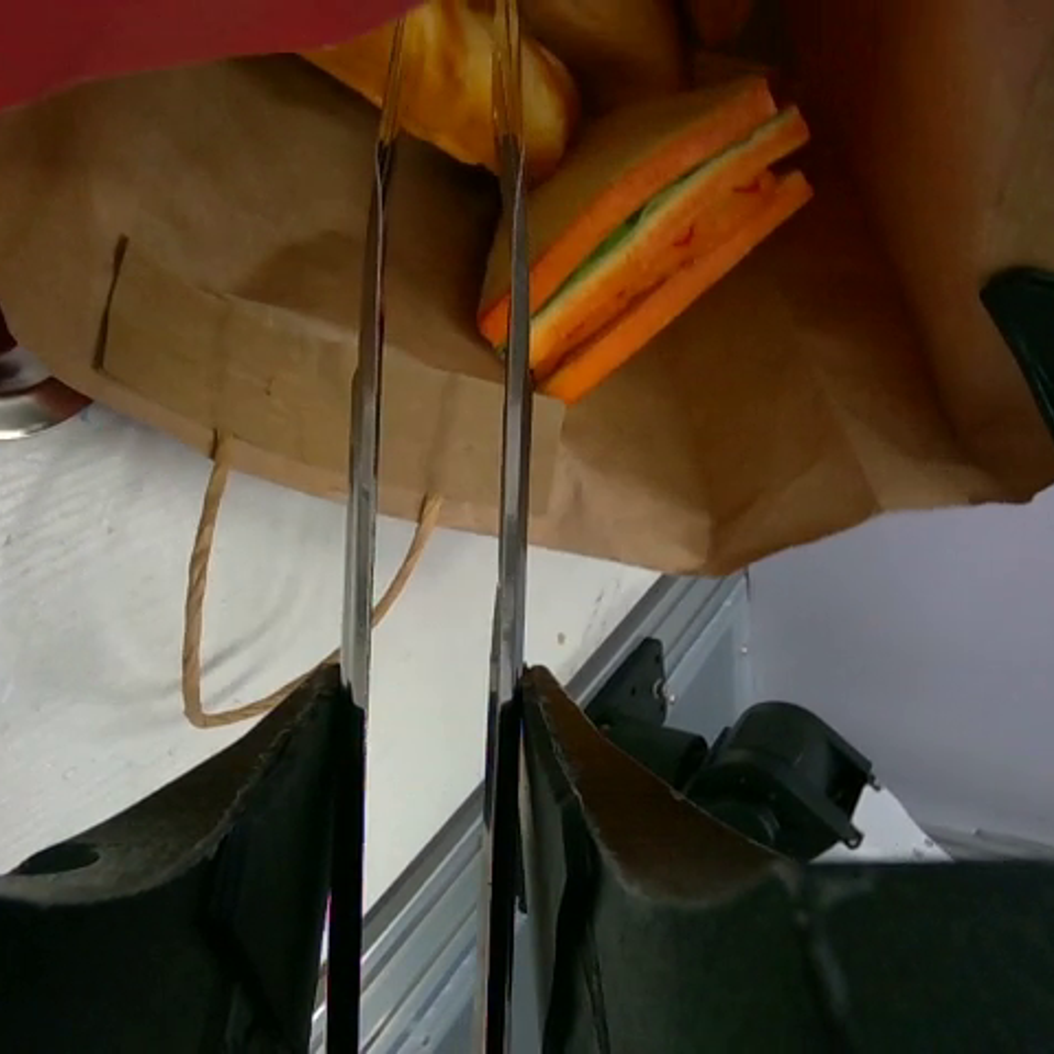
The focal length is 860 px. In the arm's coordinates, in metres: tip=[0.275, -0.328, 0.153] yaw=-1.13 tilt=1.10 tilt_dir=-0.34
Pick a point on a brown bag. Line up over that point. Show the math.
Brown bag: pixel (165, 220)
Where the gripper would land: (18, 574)
Gap right in the image: about 0.044 m
Gap up in the image: about 0.099 m
Image right, in the arm's axes = (cos(yaw), sin(yaw)) = (cos(-1.13), sin(-1.13)) = (0.427, -0.904)
Image up, in the arm's axes = (-sin(yaw), cos(yaw)) = (0.904, 0.427)
Move = gap right * image right + gap up * image up = 0.044 * (0.427, -0.904) + 0.099 * (0.904, 0.427) = (0.108, 0.002) m
Target = tip + move = (0.275, -0.328) + (0.108, 0.002) = (0.383, -0.326) m
Length of the move = sqrt(0.108^2 + 0.002^2) = 0.108 m
Already lined up (within 0.02 m)? 0.108 >= 0.02, so no
